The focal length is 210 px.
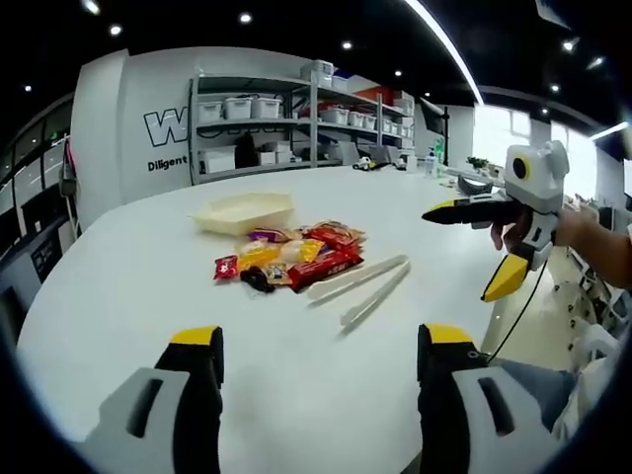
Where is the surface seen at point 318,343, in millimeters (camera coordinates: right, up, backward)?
(-1, -85, -151)

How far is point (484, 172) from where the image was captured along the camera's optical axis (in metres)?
2.398

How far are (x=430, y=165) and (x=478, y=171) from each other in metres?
2.407

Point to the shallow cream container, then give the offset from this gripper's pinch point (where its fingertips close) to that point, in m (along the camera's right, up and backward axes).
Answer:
[245, 210], offset (-0.169, 0.110, -0.331)

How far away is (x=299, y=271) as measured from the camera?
0.223 metres

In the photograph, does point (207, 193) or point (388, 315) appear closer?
point (388, 315)

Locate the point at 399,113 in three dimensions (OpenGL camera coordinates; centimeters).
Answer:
(168.8, 262.8, -364.0)

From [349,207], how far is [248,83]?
99.20 inches

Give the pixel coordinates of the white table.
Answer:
(118, 297)

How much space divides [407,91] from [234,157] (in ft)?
14.608

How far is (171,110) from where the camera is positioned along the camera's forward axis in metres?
1.713

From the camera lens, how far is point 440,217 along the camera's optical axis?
0.783 ft

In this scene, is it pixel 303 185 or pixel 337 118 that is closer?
pixel 303 185

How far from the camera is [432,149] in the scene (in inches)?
43.63

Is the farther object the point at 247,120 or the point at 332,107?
the point at 332,107

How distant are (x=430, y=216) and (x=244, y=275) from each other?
24.3 centimetres

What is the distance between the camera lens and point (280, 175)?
1091mm

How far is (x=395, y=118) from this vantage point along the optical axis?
4036mm

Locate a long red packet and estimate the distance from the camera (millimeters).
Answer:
[321, 267], 232 millimeters

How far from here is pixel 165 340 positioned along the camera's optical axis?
0.132 meters
